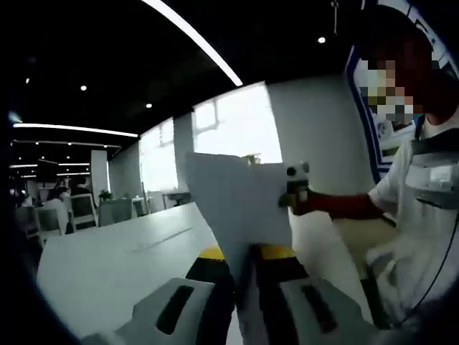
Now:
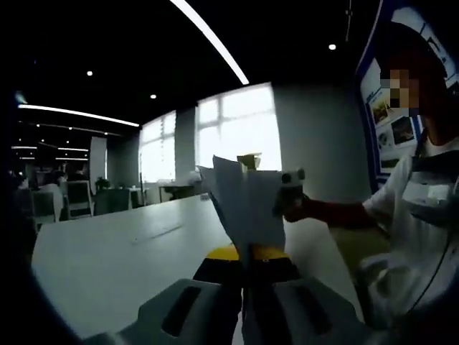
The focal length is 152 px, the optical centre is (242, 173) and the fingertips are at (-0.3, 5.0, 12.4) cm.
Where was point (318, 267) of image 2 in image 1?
[325, 263]
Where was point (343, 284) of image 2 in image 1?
[352, 280]
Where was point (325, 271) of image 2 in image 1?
[334, 266]
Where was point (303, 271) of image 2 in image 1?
[311, 268]
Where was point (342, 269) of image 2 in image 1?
[350, 264]
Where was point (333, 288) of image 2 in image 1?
[338, 286]
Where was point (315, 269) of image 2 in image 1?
[323, 265]
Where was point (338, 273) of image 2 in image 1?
[347, 268]
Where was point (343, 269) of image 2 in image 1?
[352, 263]
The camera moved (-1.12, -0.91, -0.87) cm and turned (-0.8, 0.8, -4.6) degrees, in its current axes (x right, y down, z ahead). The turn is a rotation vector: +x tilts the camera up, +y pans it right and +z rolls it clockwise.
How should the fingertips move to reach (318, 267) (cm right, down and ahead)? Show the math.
Match in image 1: (325, 263)
Lens distortion: too large to triangulate
Depth by eye ≈ 24.1 cm
Right of the camera ≈ 15.6 cm
Down from the camera ≈ 19.7 cm
Offset = (right, down, depth) − fingertips = (15.6, 19.7, 24.1) − (-0.3, 5.0, 12.4) = (15.9, 14.7, 11.7) cm
Between the fingers? no
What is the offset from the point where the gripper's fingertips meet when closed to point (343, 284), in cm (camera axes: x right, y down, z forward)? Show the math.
Match in image 1: (352, 280)
Lens distortion: too large to triangulate
Depth by eye ≈ 16.3 cm
Right of the camera ≈ 17.4 cm
Down from the camera ≈ 19.4 cm
Offset = (right, down, depth) − fingertips = (17.4, 19.4, 16.3) − (-0.3, 5.0, 12.4) = (17.7, 14.4, 3.9) cm
Between the fingers? no
